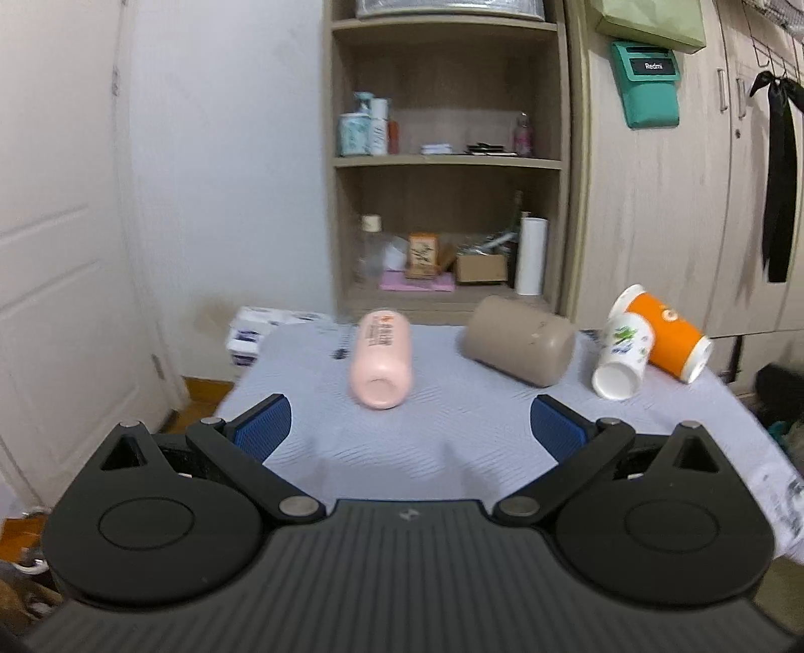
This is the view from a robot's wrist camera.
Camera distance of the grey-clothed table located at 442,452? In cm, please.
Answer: The depth is 29.5 cm.
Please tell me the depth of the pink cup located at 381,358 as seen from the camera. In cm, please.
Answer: About 33.4 cm.
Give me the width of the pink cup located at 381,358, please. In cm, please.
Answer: Approximately 5.6 cm.
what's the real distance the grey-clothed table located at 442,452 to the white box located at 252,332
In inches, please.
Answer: Best guess: 31.0 in.
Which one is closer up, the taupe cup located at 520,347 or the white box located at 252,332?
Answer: The taupe cup, it seems.
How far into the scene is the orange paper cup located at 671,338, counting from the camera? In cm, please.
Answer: Estimated at 36.3 cm.
